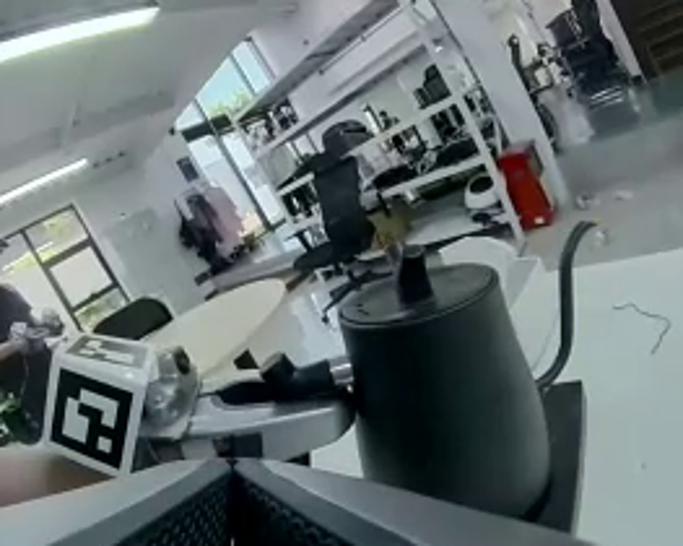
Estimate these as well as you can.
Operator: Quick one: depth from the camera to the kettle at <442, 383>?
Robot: 22.1 centimeters.
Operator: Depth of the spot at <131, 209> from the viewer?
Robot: 430.8 centimeters.
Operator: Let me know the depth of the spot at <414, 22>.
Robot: 223.4 centimeters.
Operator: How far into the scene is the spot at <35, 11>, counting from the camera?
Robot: 164.5 centimeters.
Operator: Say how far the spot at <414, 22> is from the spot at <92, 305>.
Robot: 427.0 centimeters.
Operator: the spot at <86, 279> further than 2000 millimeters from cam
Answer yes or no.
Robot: Yes.
